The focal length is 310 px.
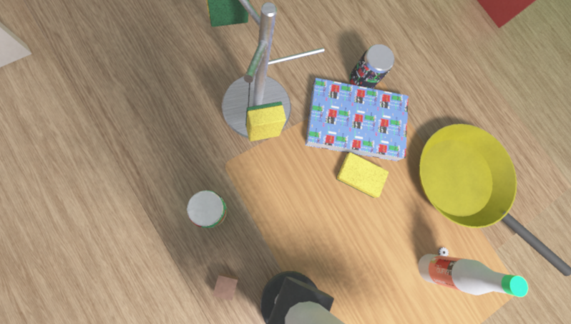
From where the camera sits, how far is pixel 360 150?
706mm

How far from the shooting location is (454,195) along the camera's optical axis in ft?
2.440

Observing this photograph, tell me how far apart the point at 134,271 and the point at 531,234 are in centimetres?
127.9

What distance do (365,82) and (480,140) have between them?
32.0 centimetres

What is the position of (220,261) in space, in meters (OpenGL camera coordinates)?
(-0.134, -0.205, -0.647)

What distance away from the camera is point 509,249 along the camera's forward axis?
1.462 metres

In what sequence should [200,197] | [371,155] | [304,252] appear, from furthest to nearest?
[371,155] → [304,252] → [200,197]

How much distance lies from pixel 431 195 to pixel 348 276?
0.899 ft

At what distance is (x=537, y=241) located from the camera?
0.688 metres

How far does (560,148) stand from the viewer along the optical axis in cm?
161.7

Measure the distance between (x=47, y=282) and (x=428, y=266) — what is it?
1.323 meters

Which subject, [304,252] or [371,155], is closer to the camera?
[304,252]

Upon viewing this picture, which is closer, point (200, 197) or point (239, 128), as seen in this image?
point (200, 197)

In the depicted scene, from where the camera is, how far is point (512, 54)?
1.700 meters

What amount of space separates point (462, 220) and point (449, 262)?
14.9 centimetres

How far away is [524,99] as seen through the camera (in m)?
1.648

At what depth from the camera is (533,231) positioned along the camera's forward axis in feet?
4.915

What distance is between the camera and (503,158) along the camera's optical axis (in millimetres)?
747

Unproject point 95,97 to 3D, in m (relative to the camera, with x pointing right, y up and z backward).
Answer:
(-0.414, 0.141, -0.681)

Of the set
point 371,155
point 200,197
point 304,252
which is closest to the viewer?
point 200,197

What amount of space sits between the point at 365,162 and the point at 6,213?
136.8 centimetres

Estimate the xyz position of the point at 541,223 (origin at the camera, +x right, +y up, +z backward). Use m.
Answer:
(1.230, -0.294, -1.513)
